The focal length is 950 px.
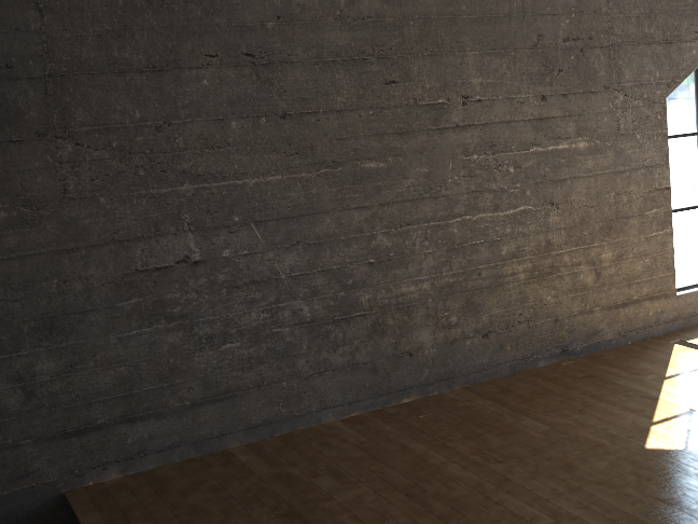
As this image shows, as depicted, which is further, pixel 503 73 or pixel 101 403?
pixel 503 73

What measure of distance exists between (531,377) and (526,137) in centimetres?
125

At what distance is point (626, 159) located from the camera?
5288 mm

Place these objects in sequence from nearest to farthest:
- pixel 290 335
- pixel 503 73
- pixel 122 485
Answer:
1. pixel 122 485
2. pixel 290 335
3. pixel 503 73

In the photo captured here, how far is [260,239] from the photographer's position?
437 cm

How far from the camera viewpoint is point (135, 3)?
3.97m

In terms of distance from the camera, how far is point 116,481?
418 centimetres

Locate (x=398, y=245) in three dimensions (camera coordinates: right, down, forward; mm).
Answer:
(242, -84, 4692)

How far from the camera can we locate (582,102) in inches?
201

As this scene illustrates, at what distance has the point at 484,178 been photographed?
16.0 ft

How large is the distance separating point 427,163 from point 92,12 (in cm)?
174

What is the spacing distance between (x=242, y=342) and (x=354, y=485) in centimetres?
88

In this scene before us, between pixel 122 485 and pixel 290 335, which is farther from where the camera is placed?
pixel 290 335

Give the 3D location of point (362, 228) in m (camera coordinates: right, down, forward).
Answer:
(0.07, -0.16, 4.59)

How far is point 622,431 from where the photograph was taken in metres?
4.18

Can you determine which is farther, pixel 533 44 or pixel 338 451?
pixel 533 44

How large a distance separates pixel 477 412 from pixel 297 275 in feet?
3.51

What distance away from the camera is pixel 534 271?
16.7ft

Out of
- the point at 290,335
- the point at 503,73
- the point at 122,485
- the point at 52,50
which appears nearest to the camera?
the point at 52,50

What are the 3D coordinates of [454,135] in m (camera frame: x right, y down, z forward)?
(0.53, -0.64, 4.76)

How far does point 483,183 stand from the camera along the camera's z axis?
192 inches

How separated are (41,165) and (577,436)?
2.52m

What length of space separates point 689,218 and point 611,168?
17119 mm
